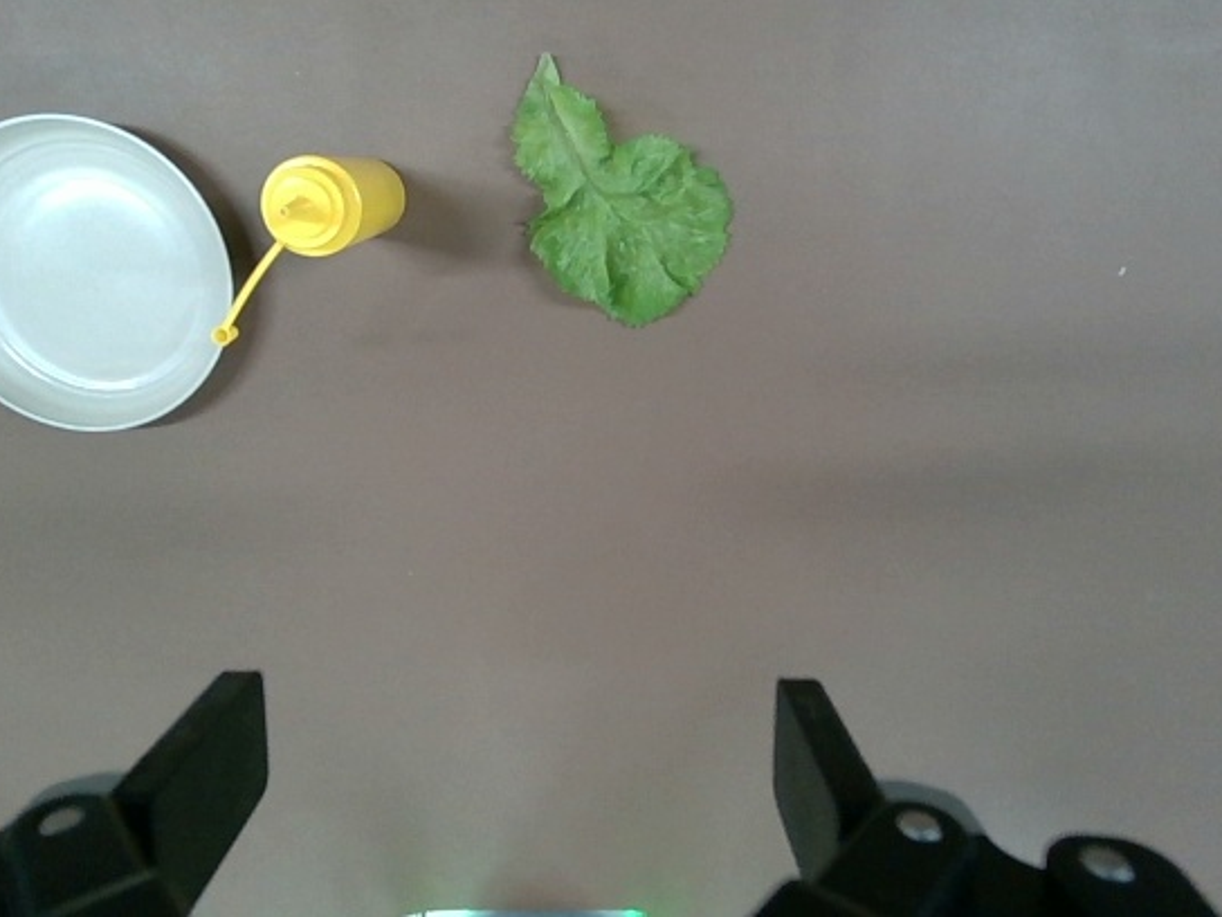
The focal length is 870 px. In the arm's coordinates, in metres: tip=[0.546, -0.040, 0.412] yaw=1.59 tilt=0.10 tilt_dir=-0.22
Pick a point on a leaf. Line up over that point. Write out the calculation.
Leaf: at (632, 230)
Where the gripper would land: (576, 340)
Offset right in the image ~ 0.035 m
Offset up in the image ~ 0.071 m
Image right, in the arm's axes = (cos(yaw), sin(yaw)) = (cos(1.59), sin(1.59)) = (-0.019, 1.000)
Image up, in the arm's axes = (-sin(yaw), cos(yaw)) = (-1.000, -0.019)
Move = offset right * image right + offset up * image up = 0.035 * (-0.019, 1.000) + 0.071 * (-1.000, -0.019) = (-0.072, 0.034) m
Goal = tip + move = (0.546, -0.040) + (-0.072, 0.034) = (0.474, -0.006) m
Length of the move = sqrt((-0.072)**2 + 0.034**2) = 0.080 m
Lined up before moving (within 0.02 m)? 0.080 >= 0.02, so no
